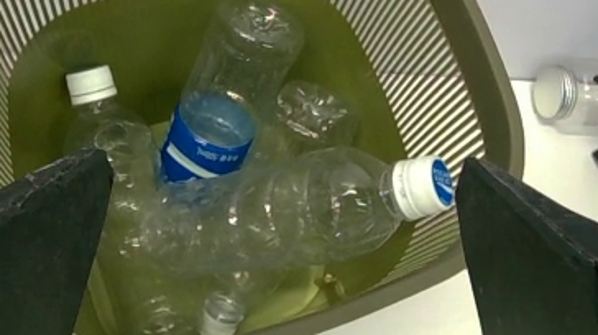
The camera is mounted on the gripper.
The separation between the fingertips and the bottle at (x=253, y=38) measures 274 mm.
The blue label at (x=193, y=156) lies roughly 323 mm from the fingertips.
